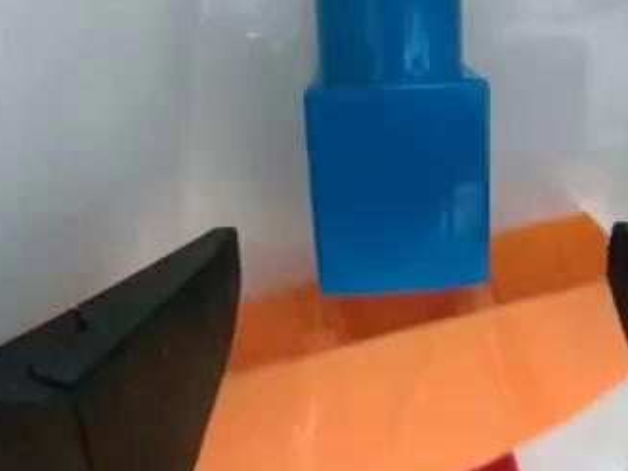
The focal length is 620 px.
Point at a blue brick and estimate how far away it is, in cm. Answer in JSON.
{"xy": [399, 178], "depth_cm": 10.7}
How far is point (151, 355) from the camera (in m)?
0.07
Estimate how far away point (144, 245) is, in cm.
14.7
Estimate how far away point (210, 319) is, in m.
0.09
